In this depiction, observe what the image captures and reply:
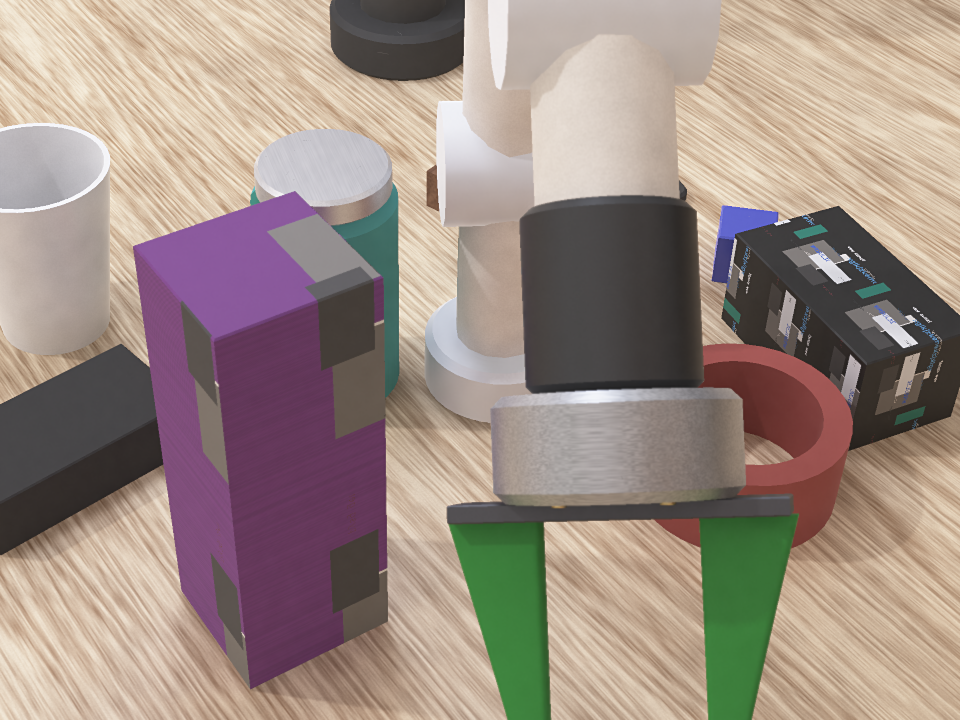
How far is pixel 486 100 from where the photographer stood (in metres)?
0.720

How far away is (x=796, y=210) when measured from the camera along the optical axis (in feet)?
3.243

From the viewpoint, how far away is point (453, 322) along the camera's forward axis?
0.837 m

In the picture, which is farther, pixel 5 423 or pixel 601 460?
pixel 5 423

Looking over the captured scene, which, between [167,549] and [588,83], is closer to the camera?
[588,83]

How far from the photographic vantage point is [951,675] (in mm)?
710

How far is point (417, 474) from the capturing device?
0.798 meters

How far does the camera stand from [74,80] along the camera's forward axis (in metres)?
1.083

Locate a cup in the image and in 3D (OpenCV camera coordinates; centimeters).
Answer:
(53, 238), at (-21.9, -6.2, 80.2)

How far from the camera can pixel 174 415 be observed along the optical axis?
0.639 meters

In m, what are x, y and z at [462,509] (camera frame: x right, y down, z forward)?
(-0.006, 0.047, 0.496)

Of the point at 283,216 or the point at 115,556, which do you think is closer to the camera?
the point at 283,216

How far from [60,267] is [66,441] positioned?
10.6 centimetres

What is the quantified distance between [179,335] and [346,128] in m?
0.476

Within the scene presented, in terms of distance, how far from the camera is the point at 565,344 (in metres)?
0.476

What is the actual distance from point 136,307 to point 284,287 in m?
0.332

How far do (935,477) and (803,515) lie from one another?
3.82 inches

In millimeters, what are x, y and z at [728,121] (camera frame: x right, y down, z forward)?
(169, -163, 1067)
